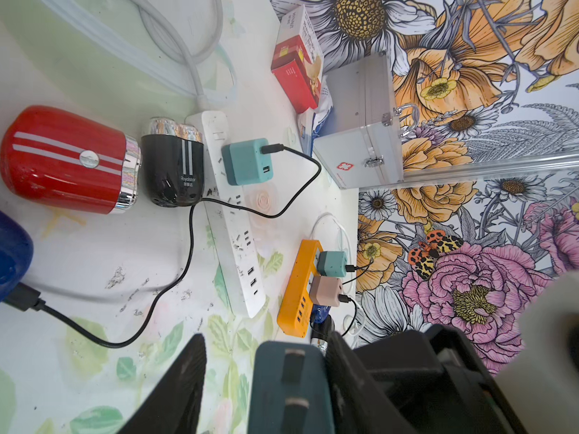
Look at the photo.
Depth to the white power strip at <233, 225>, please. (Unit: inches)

Close to 10.5 in.

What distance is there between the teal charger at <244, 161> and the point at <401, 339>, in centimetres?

Estimated: 18.4 cm.

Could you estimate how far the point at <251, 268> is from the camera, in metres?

Somewhere near 0.295 m.

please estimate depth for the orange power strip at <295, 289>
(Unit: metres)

Roughly 0.410 m from the viewpoint.

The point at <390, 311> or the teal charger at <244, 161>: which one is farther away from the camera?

The point at <390, 311> is farther.

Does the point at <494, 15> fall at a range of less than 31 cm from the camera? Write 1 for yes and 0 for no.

0

